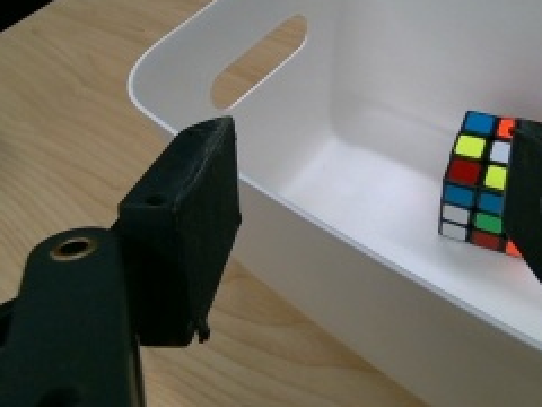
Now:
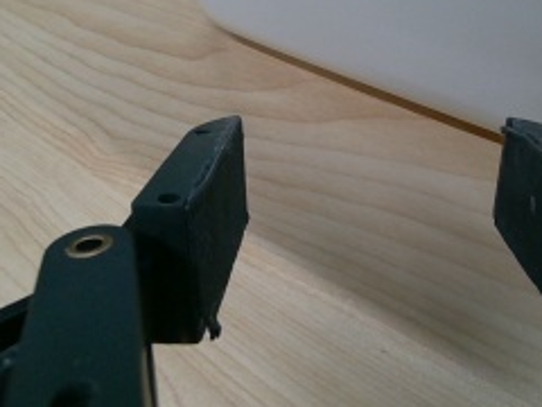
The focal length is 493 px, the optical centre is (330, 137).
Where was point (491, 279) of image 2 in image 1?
out of view
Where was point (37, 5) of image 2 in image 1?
[98, 200]
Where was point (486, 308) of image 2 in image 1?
out of view
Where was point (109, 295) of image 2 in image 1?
on the gripper
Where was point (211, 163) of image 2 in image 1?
on the gripper
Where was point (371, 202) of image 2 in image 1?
out of view
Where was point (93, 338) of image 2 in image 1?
on the gripper
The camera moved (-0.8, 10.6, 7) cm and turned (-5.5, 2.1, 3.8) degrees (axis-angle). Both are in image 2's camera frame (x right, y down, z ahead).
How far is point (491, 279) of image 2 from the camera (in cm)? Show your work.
In image 1: out of view, so can't triangulate
Estimated depth ~ 15.7 cm
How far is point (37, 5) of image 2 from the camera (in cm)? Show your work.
In image 1: (98, 200)
Lens distortion: small
Without the rotation = (98, 200) rotated by (5.5, -2.1, -3.8) degrees = (81, 169)
Shift in y = 169 - 5 = 164 px
Pixels from centre = 169 - 137 = 32 px
Depth = (focal length * move down - pixels from centre * move ahead) / shift = (493 * 10.6 - 32 * 7) / 164 = (5225.8 - 224) / 164 = 5001.8 / 164 = 30.5 cm
